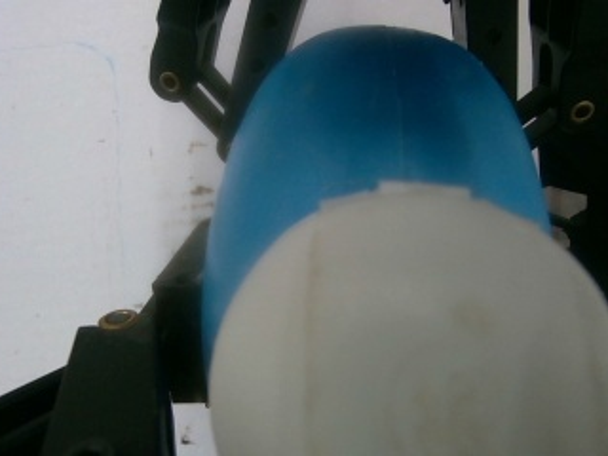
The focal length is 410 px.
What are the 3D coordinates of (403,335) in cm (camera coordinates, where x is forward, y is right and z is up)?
(5.8, 1.4, -1.5)

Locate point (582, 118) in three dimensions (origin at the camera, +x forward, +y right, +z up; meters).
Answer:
(0.093, 0.064, 0.025)

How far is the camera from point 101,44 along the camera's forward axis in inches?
12.21

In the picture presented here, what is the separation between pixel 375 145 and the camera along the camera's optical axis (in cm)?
7.1

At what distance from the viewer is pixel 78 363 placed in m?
0.073

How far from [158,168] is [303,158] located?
254mm

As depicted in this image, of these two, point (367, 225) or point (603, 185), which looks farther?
point (603, 185)

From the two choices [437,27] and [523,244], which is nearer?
[523,244]

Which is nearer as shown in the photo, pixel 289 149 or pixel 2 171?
pixel 289 149

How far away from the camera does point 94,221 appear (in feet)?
1.009

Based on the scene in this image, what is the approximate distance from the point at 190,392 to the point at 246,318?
0.035 m

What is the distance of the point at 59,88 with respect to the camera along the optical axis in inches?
12.28

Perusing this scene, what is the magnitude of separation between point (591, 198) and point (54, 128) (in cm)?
52.1

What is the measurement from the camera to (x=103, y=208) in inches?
12.09

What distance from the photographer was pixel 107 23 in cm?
31.0

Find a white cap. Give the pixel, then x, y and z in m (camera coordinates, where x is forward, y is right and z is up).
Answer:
(415, 333), at (0.058, 0.016, -0.015)

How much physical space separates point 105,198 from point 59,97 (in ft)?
0.277

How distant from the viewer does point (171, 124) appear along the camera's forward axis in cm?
30.4
